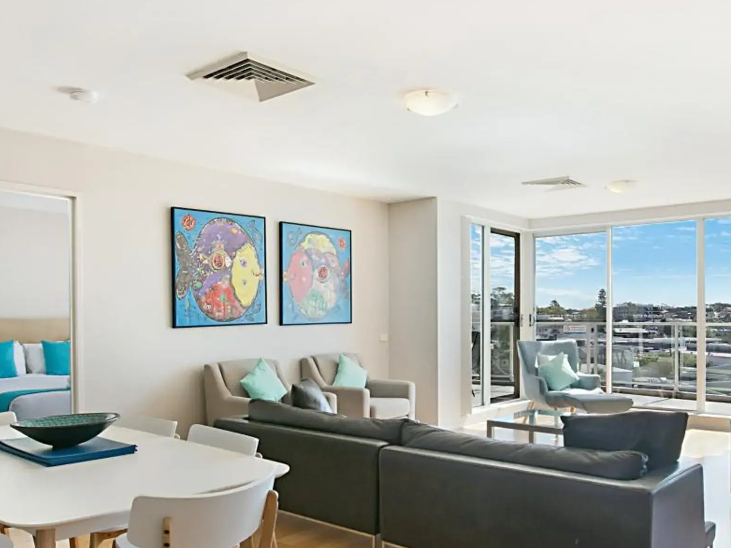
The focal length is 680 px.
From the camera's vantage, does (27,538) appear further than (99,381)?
No

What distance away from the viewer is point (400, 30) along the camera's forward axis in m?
3.10

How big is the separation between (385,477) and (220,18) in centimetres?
225

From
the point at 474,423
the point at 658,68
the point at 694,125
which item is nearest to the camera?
the point at 658,68

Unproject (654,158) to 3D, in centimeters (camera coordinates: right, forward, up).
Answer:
(233, 556, 91)

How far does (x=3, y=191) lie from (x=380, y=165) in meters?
2.82

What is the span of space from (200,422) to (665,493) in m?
4.15

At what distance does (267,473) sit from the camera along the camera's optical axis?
2.12m

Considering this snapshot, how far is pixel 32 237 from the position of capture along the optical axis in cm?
512

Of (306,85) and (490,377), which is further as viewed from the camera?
(490,377)

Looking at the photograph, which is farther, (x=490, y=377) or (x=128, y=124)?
(x=490, y=377)

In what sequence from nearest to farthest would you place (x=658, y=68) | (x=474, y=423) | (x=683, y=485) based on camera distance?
(x=683, y=485), (x=658, y=68), (x=474, y=423)

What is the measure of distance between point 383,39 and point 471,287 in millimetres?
4910

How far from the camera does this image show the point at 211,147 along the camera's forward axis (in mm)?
5212

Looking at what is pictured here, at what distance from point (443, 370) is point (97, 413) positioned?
15.7 ft

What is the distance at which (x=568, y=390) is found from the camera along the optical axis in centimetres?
694

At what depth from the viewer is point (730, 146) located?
5.18m

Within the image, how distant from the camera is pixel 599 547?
8.59 feet

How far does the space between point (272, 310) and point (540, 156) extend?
2.76m

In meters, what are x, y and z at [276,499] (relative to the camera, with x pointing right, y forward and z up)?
(-0.26, 1.94, -0.66)

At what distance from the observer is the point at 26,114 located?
4.38m

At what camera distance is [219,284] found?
19.5ft

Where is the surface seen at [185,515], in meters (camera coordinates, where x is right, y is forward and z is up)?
(-0.47, 1.73, -0.63)
